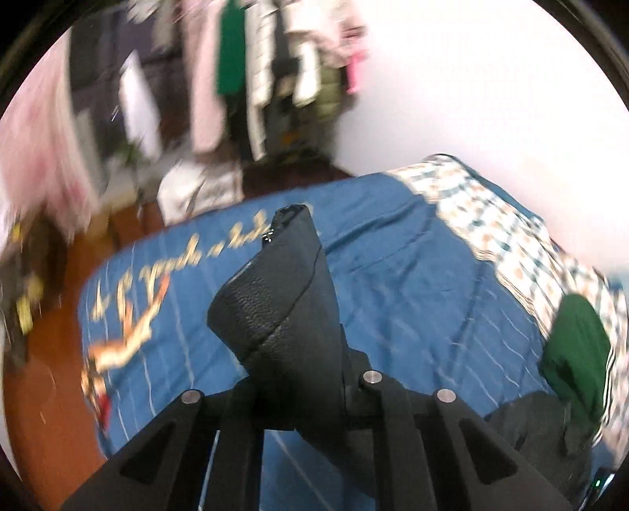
the blue bedspread at (413,275) depth value (centimeters): 39.2
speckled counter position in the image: No speckled counter in view.
